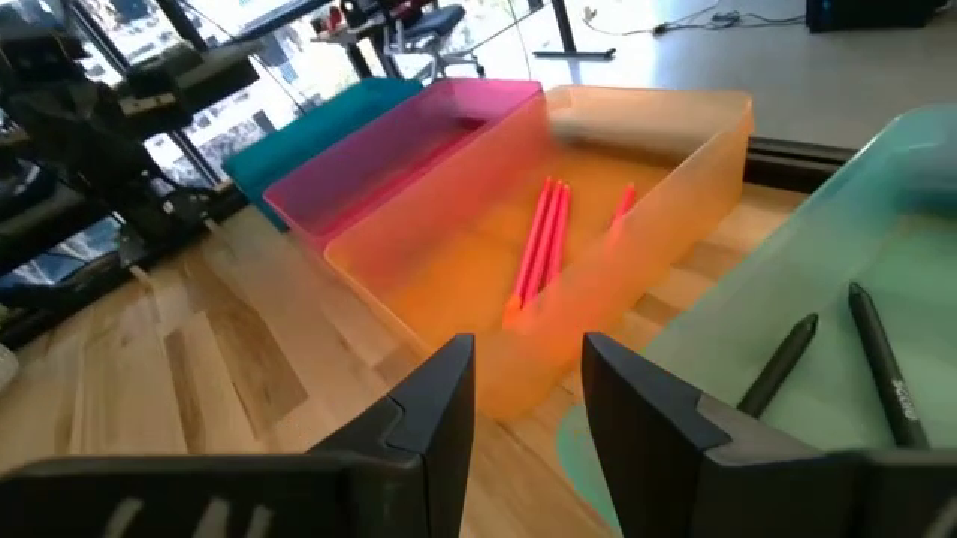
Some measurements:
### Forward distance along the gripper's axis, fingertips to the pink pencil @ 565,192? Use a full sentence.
The remaining forward travel before the fingers are even with the pink pencil @ 565,192 is 31cm.

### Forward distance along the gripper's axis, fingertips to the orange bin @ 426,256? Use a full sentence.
The remaining forward travel before the fingers are even with the orange bin @ 426,256 is 30cm.

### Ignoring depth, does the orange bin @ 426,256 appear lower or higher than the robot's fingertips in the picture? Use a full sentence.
The orange bin @ 426,256 is higher in the picture.

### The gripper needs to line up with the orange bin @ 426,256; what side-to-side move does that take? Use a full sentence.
The left/right displacement of the orange bin @ 426,256 relative to the tool tip is 6cm left.

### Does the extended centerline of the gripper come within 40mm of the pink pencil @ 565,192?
No.

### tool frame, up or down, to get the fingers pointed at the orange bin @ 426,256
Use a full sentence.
For pointing at the orange bin @ 426,256, the required vertical shift in the gripper frame is down.

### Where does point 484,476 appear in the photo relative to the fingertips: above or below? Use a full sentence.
Point 484,476 appears below the fingertips in the photo.

